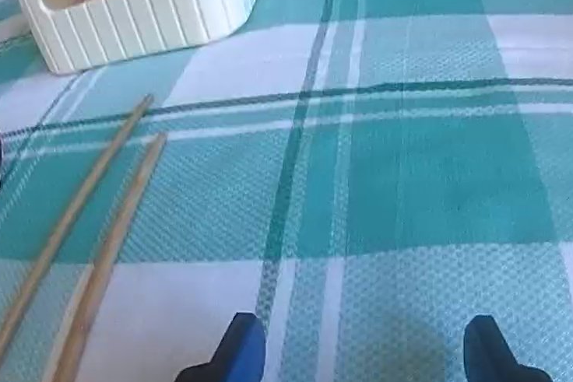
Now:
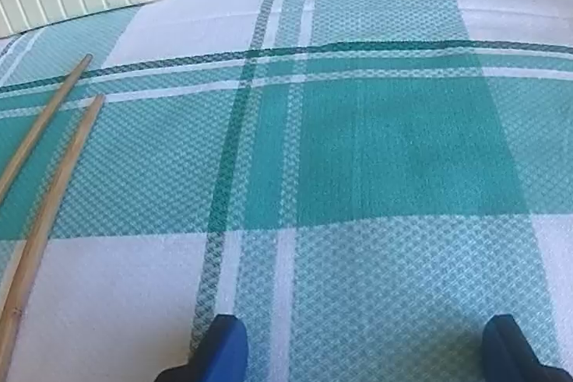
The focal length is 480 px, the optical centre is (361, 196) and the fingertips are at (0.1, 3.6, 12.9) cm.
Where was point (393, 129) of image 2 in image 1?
[435, 165]
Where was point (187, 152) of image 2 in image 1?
[245, 187]
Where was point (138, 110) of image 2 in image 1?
[198, 147]
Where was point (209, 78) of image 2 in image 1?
[264, 118]
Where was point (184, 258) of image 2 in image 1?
[242, 283]
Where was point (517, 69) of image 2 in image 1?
[551, 105]
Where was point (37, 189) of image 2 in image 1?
[104, 218]
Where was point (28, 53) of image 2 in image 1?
[91, 90]
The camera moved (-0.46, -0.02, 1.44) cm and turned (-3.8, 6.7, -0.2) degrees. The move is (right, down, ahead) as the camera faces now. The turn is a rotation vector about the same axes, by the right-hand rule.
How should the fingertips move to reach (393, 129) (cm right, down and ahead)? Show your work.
In image 1: (435, 165)
Lens distortion: small
Without the rotation = (435, 165) rotated by (3.8, -6.7, 0.2) degrees = (379, 133)
Shift in x = 379 - 393 = -14 px
Pixels from centre = 379 - 361 = 18 px
Depth = (focal length * move right - pixels from centre * move ahead) / shift = (480 * (-0.46) - 18 * 1.44) / (-14) = (-220.8 - 25.92) / (-14) = -246.72 / (-14) = 17.6 cm
Right of the camera = (x - centre x) * depth / focal length = (393 - 361) * 17.6 / 480 = 1.2 cm
Down from the camera = (y - centre y) * depth / focal length = (129 - 196) * 17.6 / 480 = -2.5 cm
Offset = (right, down, depth) - fingertips = (1.2, -2.5, 17.6) - (0.1, 3.6, 12.9) = (1.1, -6.1, 4.7) cm
Is that point where the fingertips would close? no
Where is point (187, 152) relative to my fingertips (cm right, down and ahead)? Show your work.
In image 1: (245, 187)
Lens distortion: small
Without the rotation = (245, 187) rotated by (3.8, -6.7, 0.2) degrees = (183, 154)
Shift in x = 183 - 187 = -4 px, too small to triangulate
Estimated depth ≈ 16.7 cm
Right of the camera ≈ -6.4 cm
Down from the camera ≈ -1.6 cm
Offset = (right, down, depth) - fingertips = (-6.4, -1.6, 16.7) - (0.1, 3.6, 12.9) = (-6.5, -5.2, 3.8) cm
Is that point where the fingertips would close? no
